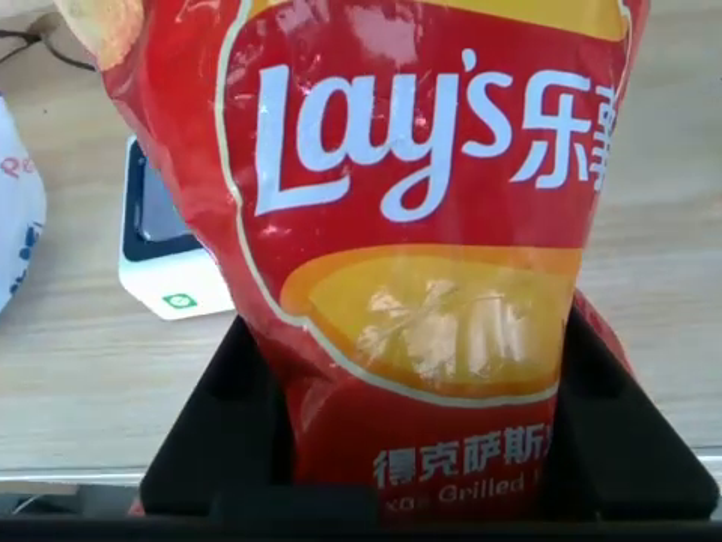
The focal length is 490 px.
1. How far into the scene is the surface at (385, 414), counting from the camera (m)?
0.07m
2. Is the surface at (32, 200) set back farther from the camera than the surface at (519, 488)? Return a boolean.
true
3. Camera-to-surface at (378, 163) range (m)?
0.06m
